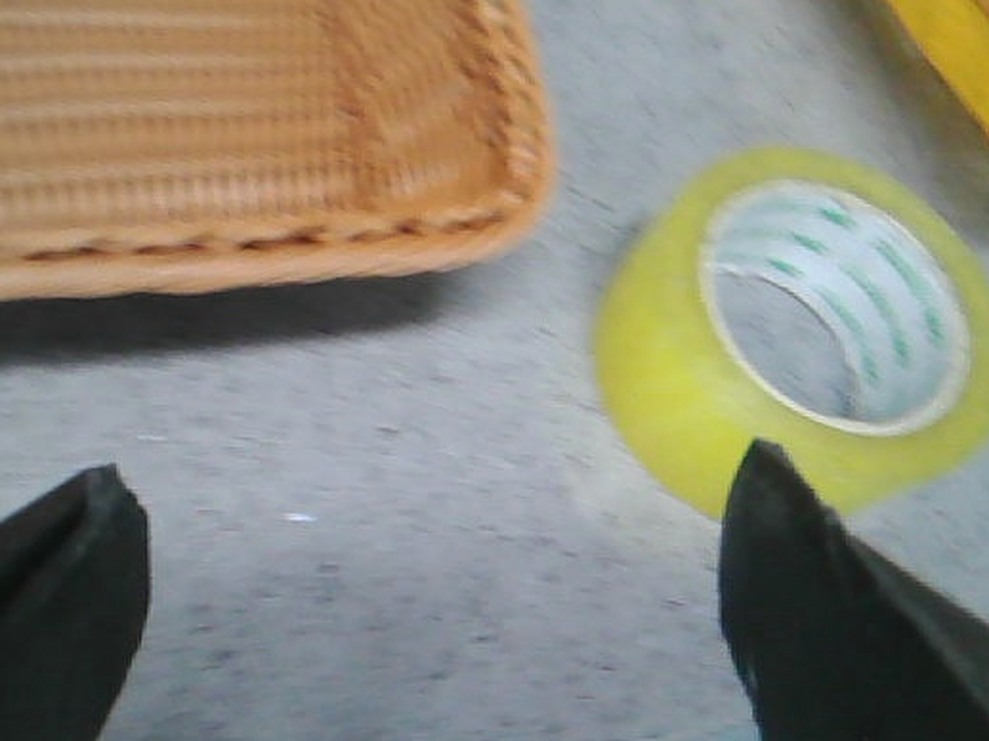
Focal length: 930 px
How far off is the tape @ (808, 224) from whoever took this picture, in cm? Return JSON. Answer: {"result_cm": 29.5}
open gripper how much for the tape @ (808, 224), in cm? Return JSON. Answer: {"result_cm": 11.7}
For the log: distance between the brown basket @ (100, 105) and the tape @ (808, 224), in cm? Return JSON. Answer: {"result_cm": 22.0}
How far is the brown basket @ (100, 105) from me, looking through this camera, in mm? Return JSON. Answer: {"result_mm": 281}
